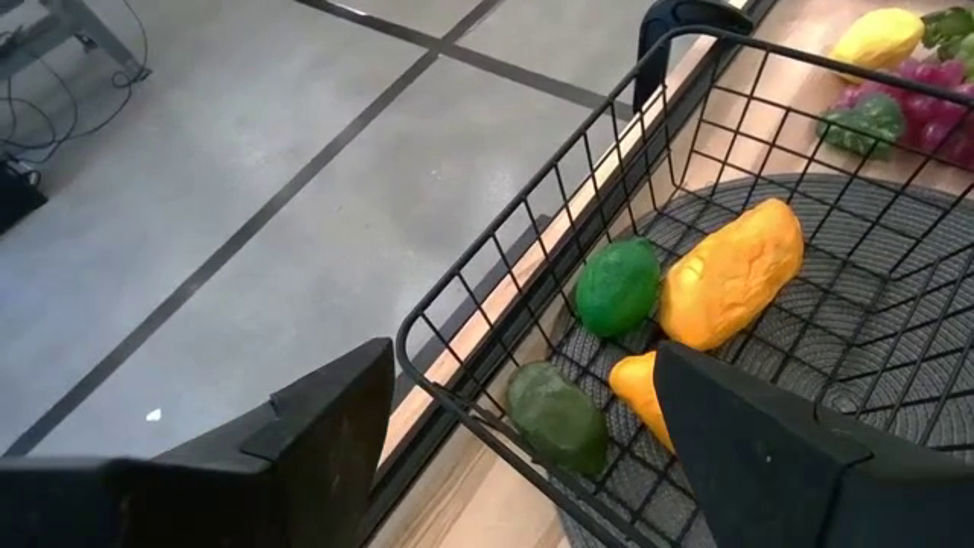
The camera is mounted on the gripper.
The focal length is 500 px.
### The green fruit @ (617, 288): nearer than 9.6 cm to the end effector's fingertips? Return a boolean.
False

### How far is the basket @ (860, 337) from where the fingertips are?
30.9 cm

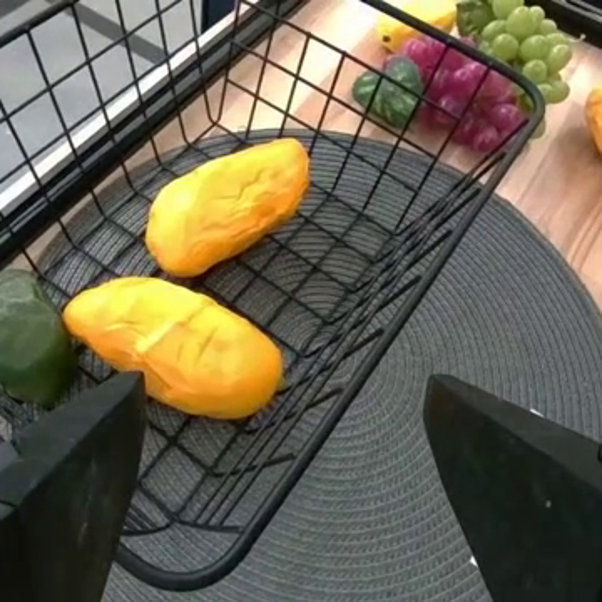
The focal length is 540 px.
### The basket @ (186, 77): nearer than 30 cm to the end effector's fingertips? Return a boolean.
False

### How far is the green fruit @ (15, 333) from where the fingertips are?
20.2 cm

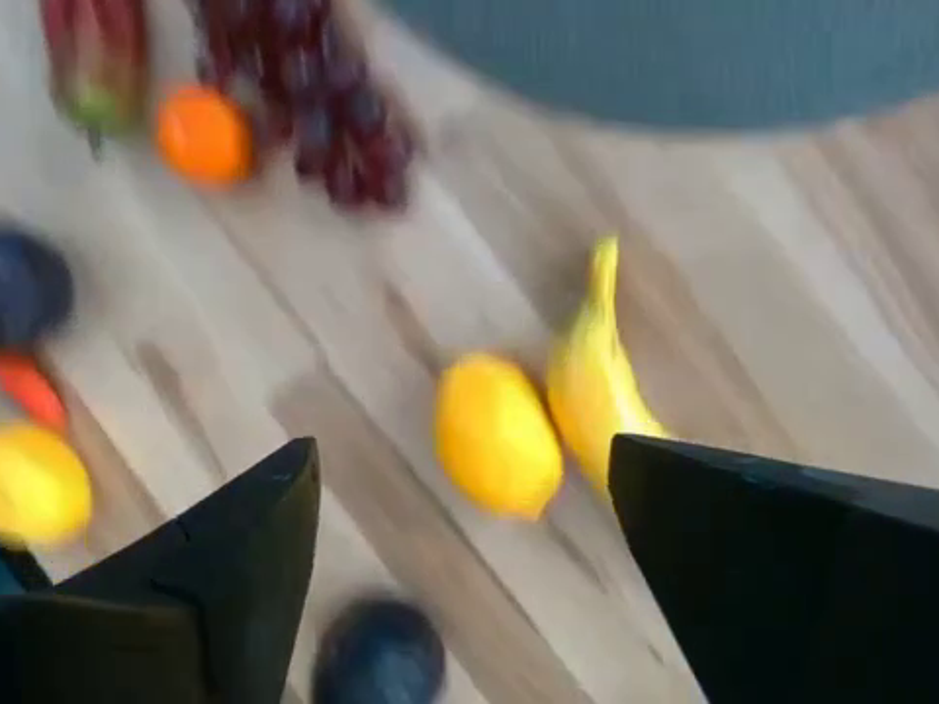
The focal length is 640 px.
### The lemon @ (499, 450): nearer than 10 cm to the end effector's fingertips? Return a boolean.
False

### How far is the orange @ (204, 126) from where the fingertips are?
21.7 cm

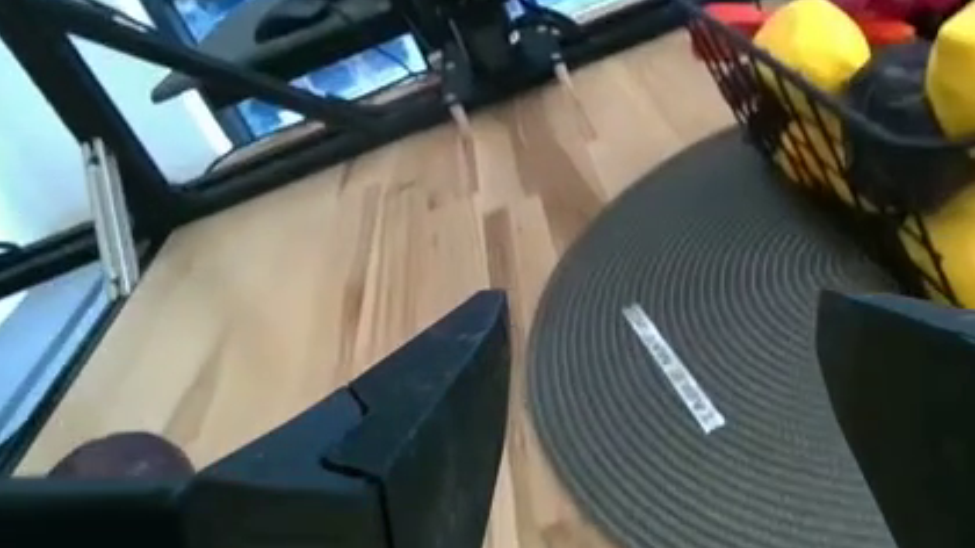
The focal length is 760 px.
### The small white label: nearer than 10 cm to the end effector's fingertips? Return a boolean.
False

